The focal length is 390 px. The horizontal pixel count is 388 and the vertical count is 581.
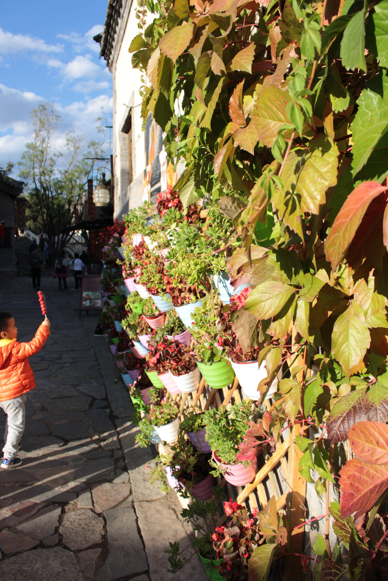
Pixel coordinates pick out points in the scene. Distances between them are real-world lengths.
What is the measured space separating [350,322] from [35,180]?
94.1ft

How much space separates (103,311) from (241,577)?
5.42 metres

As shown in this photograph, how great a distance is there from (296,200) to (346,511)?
0.50 metres

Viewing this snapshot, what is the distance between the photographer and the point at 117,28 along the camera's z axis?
6.39 metres

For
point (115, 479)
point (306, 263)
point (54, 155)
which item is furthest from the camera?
point (54, 155)

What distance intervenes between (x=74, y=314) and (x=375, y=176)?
34.1 ft

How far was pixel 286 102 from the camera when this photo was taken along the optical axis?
26.6 inches

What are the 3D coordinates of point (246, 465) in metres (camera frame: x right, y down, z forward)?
(0.20, 0.67, 1.49)

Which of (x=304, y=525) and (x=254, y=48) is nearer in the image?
(x=254, y=48)

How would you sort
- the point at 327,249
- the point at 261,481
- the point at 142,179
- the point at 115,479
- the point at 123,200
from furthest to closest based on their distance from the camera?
the point at 123,200 → the point at 142,179 → the point at 115,479 → the point at 261,481 → the point at 327,249

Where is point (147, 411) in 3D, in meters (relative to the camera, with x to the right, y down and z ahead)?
(-0.39, 1.00, 3.18)

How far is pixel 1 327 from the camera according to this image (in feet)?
10.5

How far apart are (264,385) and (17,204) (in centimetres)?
2607

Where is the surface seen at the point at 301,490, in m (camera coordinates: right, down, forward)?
(0.39, 0.73, 1.40)

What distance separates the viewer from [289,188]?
60cm

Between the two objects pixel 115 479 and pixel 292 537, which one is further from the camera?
pixel 115 479

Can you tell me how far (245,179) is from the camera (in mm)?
1111

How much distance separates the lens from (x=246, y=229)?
24.3 inches

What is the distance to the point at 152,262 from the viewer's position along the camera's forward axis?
258 centimetres

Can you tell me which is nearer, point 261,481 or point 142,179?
point 261,481

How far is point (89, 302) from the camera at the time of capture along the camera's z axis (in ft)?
31.7

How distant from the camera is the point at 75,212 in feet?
104

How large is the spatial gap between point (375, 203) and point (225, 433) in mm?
1452
